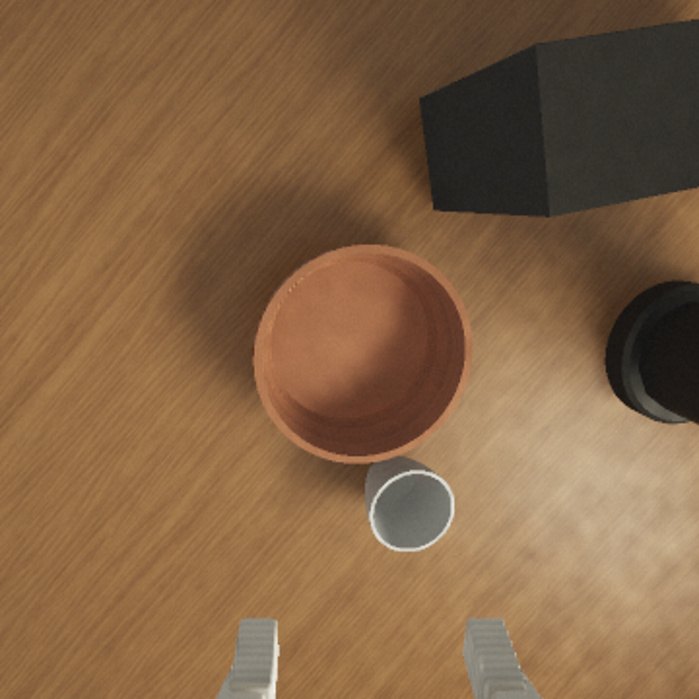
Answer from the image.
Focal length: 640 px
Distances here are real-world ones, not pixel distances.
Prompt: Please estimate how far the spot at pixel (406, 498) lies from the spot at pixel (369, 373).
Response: 8.4 centimeters

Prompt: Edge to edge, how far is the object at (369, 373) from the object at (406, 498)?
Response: 0.9 centimeters

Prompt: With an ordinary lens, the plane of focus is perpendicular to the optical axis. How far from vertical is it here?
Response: 72°

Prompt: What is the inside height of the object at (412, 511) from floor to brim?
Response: 4.1 centimeters

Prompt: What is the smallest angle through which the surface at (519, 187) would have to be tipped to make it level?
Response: 90°

